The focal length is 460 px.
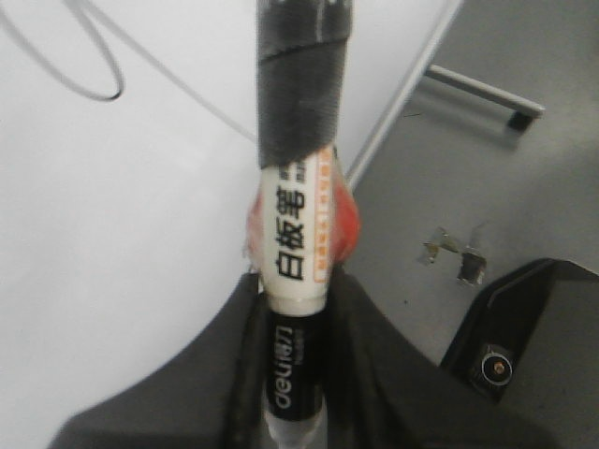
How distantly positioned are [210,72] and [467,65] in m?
1.056

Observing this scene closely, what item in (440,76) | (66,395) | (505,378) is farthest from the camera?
(440,76)

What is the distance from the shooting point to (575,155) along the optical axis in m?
1.115

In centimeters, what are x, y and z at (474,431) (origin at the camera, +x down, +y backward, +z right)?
(3.0, -6.2, 2.3)

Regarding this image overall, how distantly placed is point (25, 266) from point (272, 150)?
0.781 ft

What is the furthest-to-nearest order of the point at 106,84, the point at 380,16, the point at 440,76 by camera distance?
the point at 440,76 > the point at 380,16 > the point at 106,84

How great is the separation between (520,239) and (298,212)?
1.096 metres

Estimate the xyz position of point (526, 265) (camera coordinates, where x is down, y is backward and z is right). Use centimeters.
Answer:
(13.6, -102.3, 50.0)

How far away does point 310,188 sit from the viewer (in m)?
0.097

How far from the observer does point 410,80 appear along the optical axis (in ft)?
1.444

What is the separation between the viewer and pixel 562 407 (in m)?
0.611

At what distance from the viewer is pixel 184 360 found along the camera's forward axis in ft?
0.262

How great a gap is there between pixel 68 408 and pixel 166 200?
149 mm

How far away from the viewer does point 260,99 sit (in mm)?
96

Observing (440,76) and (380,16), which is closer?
(380,16)

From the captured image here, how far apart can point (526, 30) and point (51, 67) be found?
1.261m

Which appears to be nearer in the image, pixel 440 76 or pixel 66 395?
pixel 66 395

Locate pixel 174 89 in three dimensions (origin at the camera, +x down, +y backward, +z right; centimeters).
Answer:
(-7.6, -30.5, -8.3)

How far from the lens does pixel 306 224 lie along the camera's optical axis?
0.099m

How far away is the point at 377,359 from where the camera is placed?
0.081 meters

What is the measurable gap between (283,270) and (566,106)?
50.18 inches

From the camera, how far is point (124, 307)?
0.313 meters

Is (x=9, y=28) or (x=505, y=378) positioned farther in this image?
(x=505, y=378)
